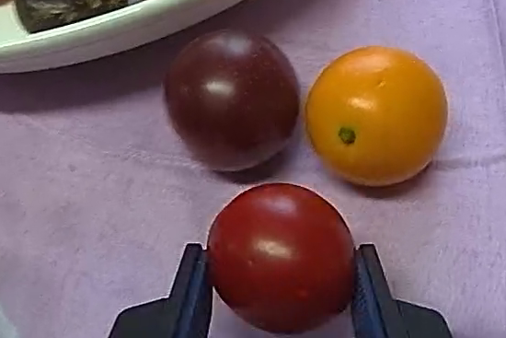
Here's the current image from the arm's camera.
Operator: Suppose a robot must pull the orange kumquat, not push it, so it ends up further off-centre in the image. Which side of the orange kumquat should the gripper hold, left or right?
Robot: right
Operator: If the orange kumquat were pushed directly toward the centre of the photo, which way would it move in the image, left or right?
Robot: left
